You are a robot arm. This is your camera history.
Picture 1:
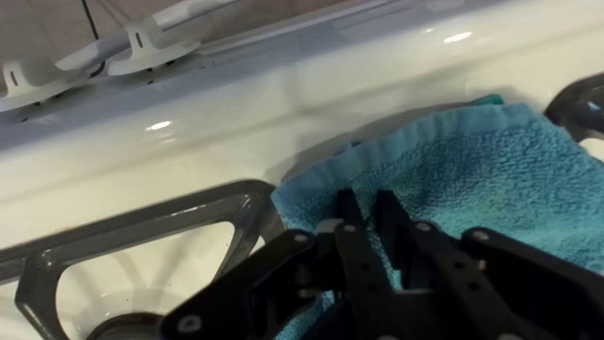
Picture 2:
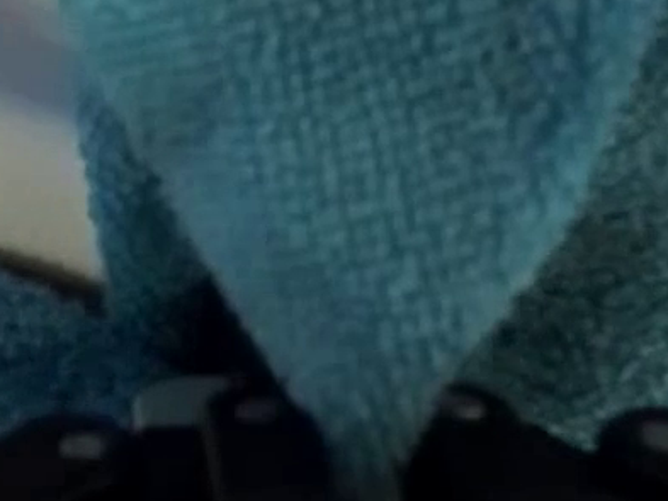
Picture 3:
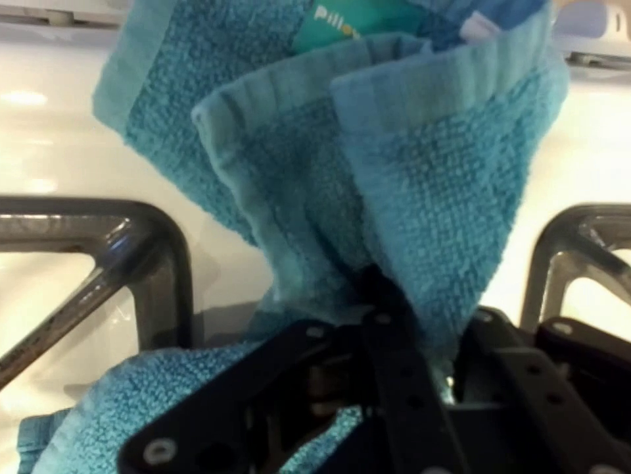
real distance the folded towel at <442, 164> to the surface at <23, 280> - 17 centimetres
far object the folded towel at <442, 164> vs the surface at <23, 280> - the surface at <23, 280>
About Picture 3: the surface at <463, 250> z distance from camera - 12 centimetres
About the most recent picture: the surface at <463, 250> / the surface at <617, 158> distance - 11 centimetres
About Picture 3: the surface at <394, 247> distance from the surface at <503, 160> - 4 centimetres
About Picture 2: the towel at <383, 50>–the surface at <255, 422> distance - 4 centimetres
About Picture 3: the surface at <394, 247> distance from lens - 13 centimetres
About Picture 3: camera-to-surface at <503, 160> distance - 12 centimetres
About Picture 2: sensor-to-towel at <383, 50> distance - 14 centimetres
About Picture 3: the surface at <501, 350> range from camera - 10 centimetres
